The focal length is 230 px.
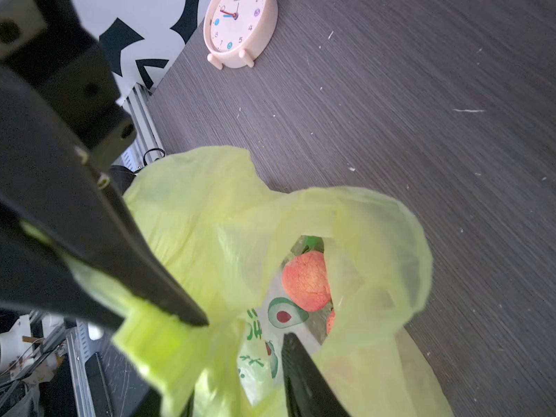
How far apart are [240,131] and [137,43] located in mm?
322

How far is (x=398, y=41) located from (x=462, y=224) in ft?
0.663

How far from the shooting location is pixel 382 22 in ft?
0.987

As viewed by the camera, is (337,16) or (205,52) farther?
(205,52)

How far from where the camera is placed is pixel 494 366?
0.242 meters

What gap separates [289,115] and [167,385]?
1.105ft

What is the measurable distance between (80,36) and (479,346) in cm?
35.2

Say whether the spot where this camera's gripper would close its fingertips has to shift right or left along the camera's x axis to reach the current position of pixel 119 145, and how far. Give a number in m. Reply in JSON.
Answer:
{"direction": "left", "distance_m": 0.057}

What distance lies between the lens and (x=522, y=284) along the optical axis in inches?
9.41

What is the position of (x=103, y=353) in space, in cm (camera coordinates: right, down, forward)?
(-41.9, 32.5, 50.3)

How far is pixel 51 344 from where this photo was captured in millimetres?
592

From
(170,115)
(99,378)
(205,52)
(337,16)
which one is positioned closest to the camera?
(337,16)

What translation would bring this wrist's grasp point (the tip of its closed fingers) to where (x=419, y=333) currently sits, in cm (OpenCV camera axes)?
(15.8, 7.0, 17.3)

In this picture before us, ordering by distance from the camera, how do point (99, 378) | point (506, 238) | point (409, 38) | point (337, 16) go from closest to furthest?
point (506, 238) → point (409, 38) → point (337, 16) → point (99, 378)

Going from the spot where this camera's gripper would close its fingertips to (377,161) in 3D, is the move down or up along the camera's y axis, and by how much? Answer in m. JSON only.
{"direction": "up", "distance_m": 0.103}

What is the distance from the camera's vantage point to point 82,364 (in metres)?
0.542

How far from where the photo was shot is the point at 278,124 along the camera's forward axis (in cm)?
35.3

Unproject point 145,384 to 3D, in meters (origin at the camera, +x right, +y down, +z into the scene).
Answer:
(-0.267, 0.331, 0.433)

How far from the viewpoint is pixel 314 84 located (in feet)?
1.094

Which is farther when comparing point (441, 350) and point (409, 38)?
point (409, 38)

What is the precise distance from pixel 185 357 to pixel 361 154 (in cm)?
28.5

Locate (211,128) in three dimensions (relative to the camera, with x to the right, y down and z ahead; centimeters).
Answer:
(-12.2, -13.6, 41.1)

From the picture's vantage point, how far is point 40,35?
0.059 m

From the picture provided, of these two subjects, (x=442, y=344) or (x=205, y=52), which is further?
(x=205, y=52)

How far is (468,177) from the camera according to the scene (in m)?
0.259

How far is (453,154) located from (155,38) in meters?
0.566

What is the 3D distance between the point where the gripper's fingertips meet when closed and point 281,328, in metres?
0.192
